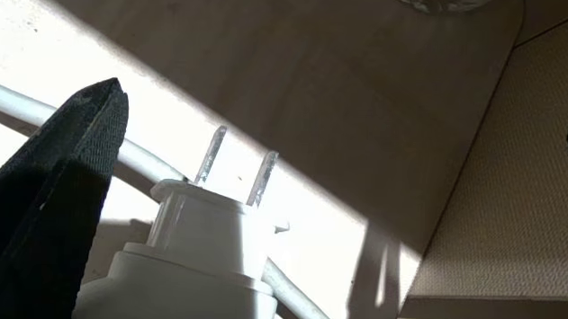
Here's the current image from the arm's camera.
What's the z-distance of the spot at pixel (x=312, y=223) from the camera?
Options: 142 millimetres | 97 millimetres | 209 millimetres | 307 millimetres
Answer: 209 millimetres
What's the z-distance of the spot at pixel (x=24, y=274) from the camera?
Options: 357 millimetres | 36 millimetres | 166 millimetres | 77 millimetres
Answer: 77 millimetres
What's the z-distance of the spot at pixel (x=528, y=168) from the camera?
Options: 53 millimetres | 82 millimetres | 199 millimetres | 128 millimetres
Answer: 199 millimetres
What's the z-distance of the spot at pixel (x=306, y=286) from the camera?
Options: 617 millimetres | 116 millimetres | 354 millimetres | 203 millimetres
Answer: 203 millimetres
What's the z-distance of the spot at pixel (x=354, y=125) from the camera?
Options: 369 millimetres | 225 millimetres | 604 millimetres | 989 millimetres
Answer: 225 millimetres
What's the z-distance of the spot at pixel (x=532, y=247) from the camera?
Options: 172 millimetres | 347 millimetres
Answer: 172 millimetres
